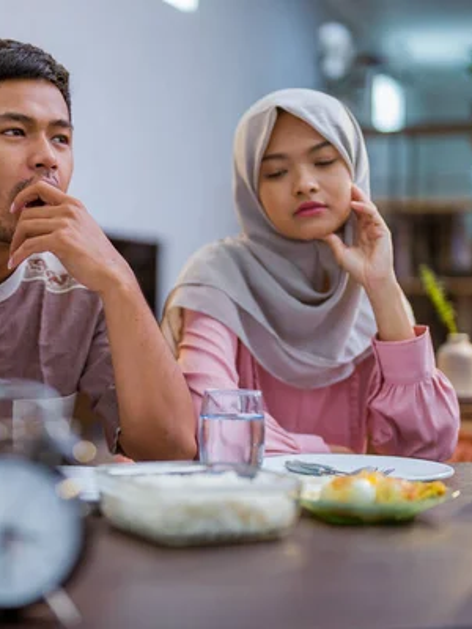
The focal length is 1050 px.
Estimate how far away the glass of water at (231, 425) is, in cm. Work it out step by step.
Edges: (242, 389), (242, 470)
True size ≈ 9.6 cm
Size in the image = 470 − 389 = 81 px
Distance = focal length × true size ÷ size in the image = 1050 × 9.6 ÷ 81 = 124.4 cm
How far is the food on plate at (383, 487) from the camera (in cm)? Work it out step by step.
Edges: (322, 487), (447, 487)
True size ≈ 12.7 cm
Size in the image = 447 − 322 = 125 px
Distance = focal length × true size ÷ size in the image = 1050 × 12.7 ÷ 125 = 106.7 cm
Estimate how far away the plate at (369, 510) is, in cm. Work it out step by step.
Edges: (299, 503), (458, 496)
True size ≈ 15.9 cm
Size in the image = √((458 − 299)² + (503 − 496)²) = 159 px
Distance = focal length × true size ÷ size in the image = 1050 × 15.9 ÷ 159 = 105.0 cm
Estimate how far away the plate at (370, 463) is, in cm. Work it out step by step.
Edges: (262, 462), (454, 470)
True size ≈ 25.6 cm
Size in the image = √((454 − 262)² + (470 − 462)²) = 192 px
Distance = focal length × true size ÷ size in the image = 1050 × 25.6 ÷ 192 = 140.0 cm
